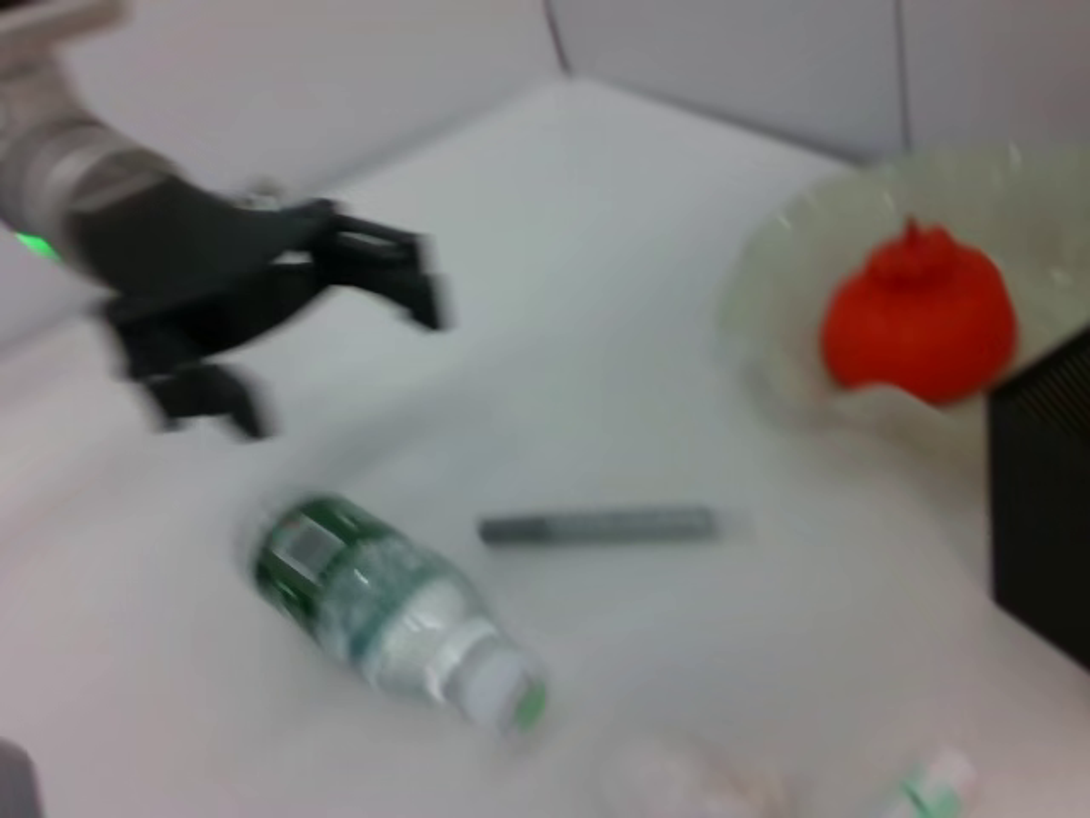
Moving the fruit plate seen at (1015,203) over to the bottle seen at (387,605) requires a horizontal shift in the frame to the left.
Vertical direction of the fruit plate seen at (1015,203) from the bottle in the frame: up
